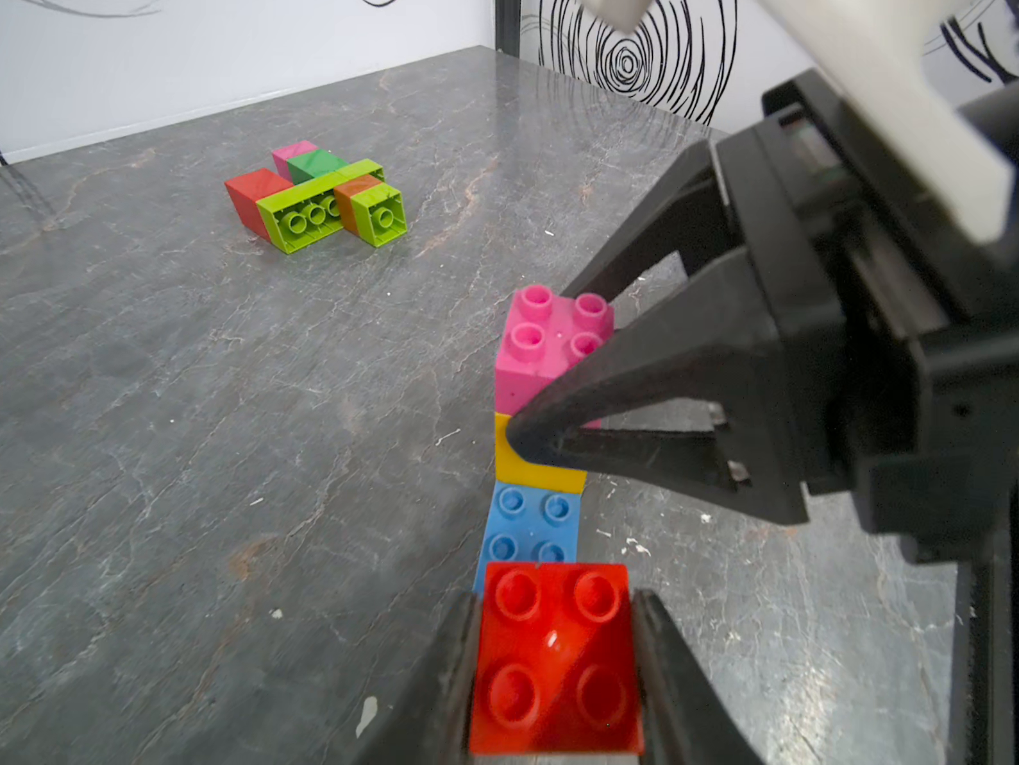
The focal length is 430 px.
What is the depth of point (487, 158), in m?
0.445
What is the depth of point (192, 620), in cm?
17.2
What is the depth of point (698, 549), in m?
0.209
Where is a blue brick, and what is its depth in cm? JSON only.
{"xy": [530, 528], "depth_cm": 13.7}
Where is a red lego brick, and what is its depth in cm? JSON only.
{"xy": [557, 654], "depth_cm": 8.4}
